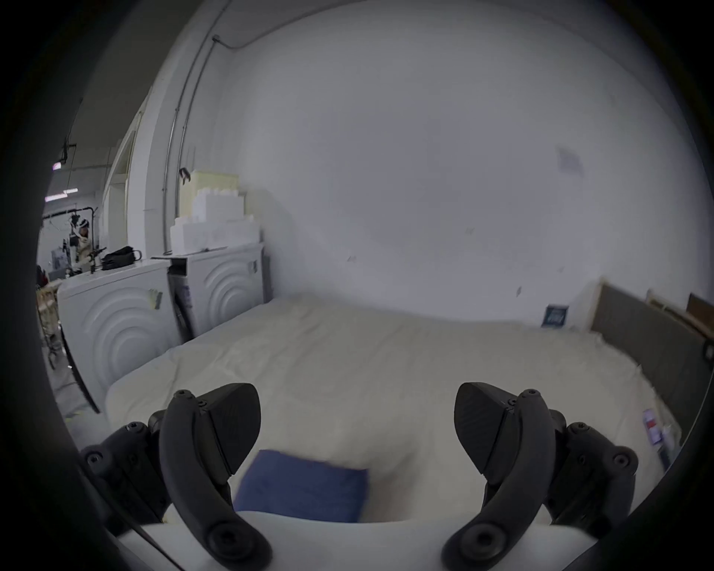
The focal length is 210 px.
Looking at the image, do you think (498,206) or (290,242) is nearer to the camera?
(498,206)

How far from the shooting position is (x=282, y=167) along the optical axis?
1.22m

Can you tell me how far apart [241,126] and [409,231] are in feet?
5.33

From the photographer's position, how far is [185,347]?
64.1 centimetres

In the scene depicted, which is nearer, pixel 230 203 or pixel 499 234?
pixel 499 234

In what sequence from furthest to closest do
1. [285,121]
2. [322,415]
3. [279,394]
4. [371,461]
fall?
[285,121] → [279,394] → [322,415] → [371,461]

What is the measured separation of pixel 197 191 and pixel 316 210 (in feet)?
2.39

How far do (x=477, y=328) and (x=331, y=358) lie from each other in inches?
28.31

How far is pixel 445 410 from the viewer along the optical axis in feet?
1.48

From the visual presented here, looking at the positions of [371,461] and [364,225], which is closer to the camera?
[371,461]

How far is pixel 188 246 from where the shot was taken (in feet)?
2.59

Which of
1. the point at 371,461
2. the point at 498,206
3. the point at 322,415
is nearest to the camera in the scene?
the point at 371,461

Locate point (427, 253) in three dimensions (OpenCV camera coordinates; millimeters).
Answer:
(372, -176, 1075)

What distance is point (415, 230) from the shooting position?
1.07 meters

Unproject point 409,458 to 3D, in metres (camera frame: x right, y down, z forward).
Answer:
(0.106, 0.354, 0.331)

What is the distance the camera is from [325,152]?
3.632 ft

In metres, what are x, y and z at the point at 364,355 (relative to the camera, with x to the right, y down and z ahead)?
(0.025, 0.243, 0.709)

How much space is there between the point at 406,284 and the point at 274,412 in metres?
0.92

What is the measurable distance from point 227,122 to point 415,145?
5.524 ft

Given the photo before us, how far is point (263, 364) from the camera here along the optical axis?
615 mm

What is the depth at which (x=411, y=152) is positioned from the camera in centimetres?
96.3

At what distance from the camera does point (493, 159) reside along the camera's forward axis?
0.83m

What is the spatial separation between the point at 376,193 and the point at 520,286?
951mm
